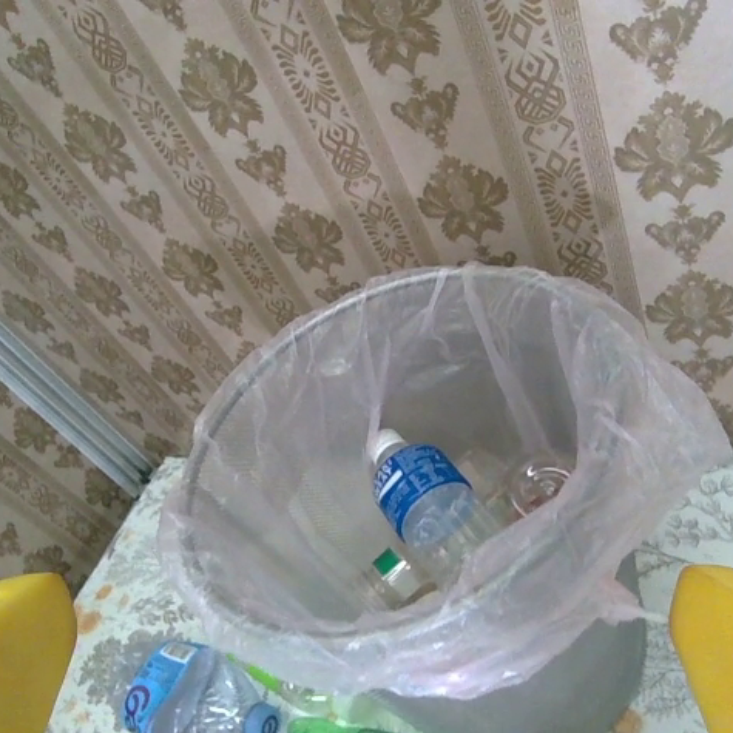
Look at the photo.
Prompt: The bin near 238,463 sideways from the fingers: how far in mm?
Response: 84 left

Prompt: The bin near 238,463 — how far ahead of the fingertips along the approach axis in mm?
Response: 269

